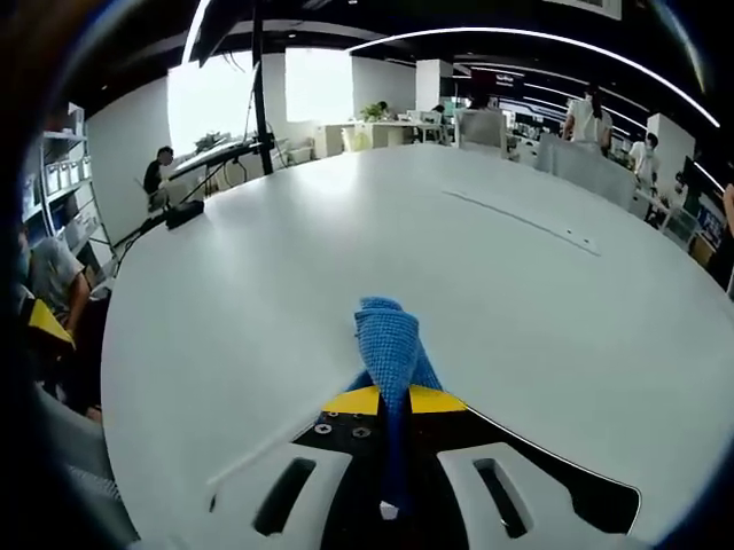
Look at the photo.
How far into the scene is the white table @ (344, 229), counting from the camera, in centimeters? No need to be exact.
29 cm
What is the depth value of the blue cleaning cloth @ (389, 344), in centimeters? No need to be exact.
10 cm
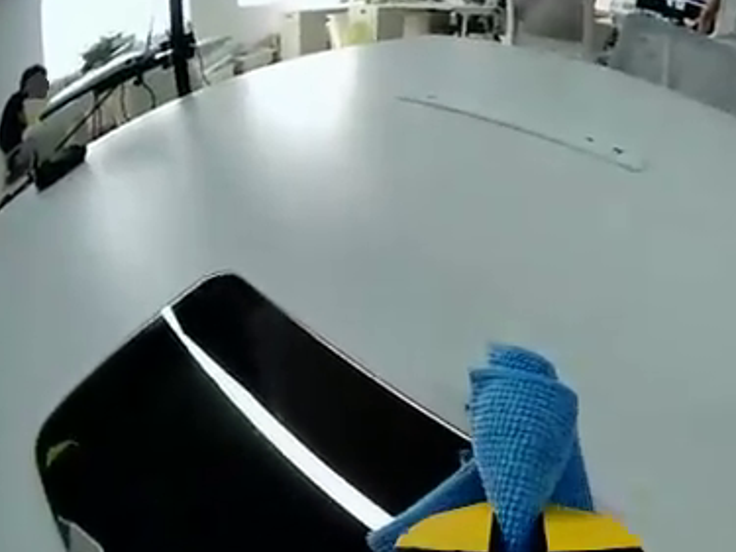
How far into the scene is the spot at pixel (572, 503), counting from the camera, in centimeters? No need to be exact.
9 cm
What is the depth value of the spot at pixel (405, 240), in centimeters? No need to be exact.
24 cm
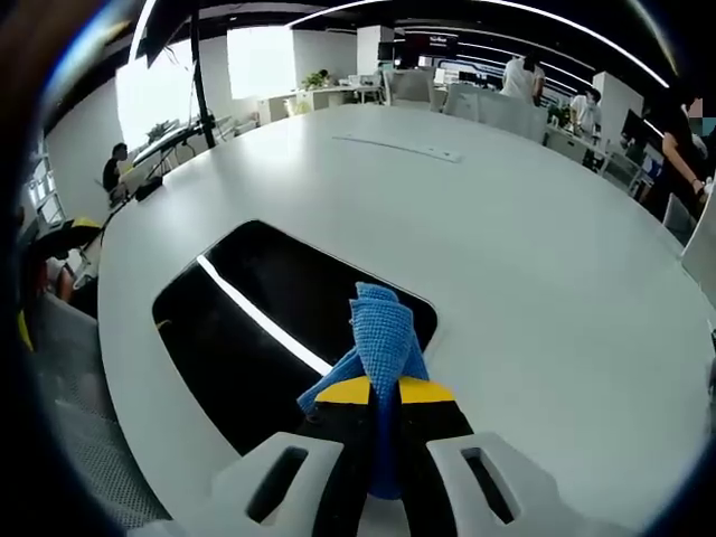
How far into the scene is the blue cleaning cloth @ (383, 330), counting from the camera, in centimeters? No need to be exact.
10 cm
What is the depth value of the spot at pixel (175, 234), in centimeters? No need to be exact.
24 cm
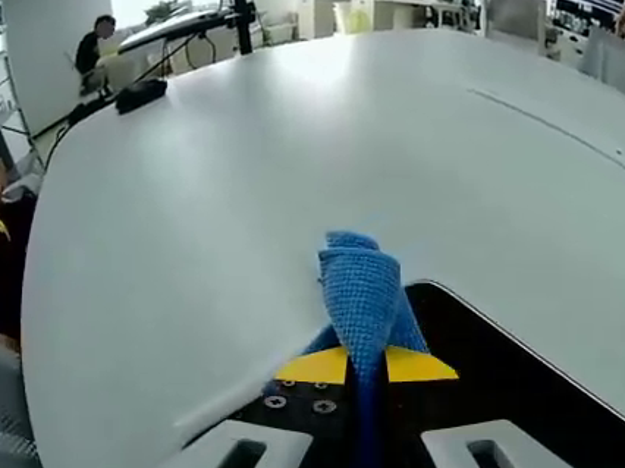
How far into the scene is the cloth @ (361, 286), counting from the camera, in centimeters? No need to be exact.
11 cm
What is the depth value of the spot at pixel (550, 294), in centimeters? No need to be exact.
14 cm
